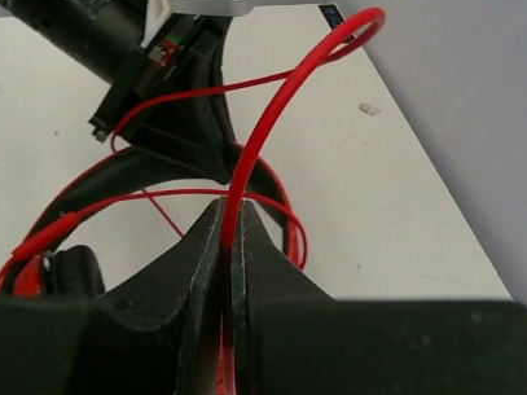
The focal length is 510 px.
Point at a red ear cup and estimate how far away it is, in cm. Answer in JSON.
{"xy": [74, 266], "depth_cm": 26.7}
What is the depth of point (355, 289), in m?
0.566
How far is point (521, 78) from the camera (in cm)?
55.5
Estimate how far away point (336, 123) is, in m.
0.730
